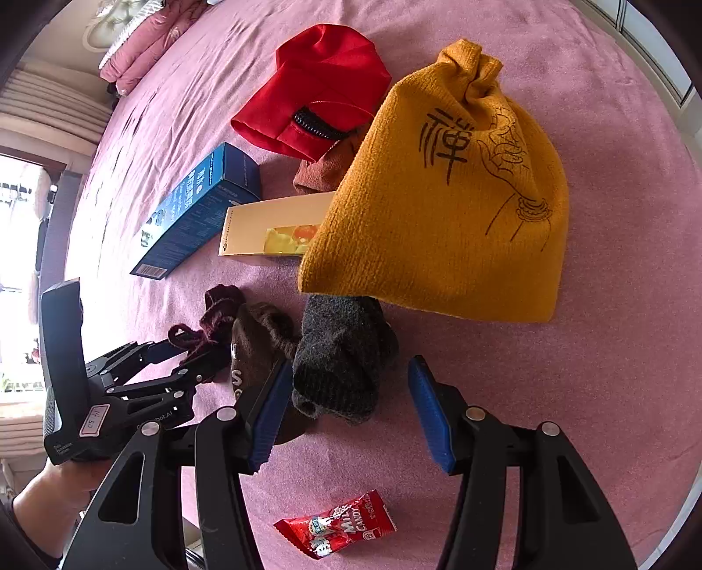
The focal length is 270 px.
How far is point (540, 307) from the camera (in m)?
0.106
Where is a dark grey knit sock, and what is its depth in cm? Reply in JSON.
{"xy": [347, 343], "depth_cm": 11.5}
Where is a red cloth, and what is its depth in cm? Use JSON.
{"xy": [332, 72], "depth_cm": 10.2}
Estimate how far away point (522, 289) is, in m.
0.095
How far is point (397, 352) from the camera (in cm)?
13.7
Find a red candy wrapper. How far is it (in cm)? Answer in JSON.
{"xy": [362, 519], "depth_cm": 12.5}
